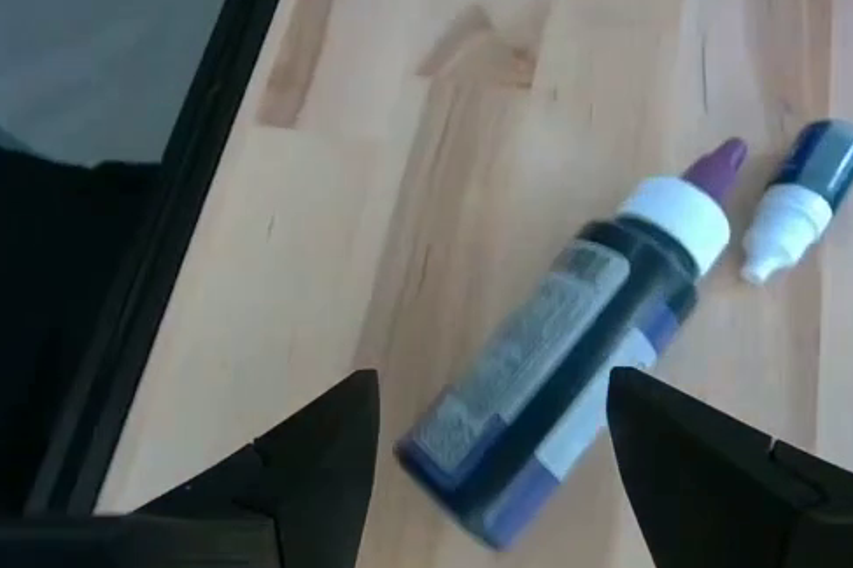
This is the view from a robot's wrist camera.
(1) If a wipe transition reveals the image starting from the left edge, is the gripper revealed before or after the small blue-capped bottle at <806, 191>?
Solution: Before
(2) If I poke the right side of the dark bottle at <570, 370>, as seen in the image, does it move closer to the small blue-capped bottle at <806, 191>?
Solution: No
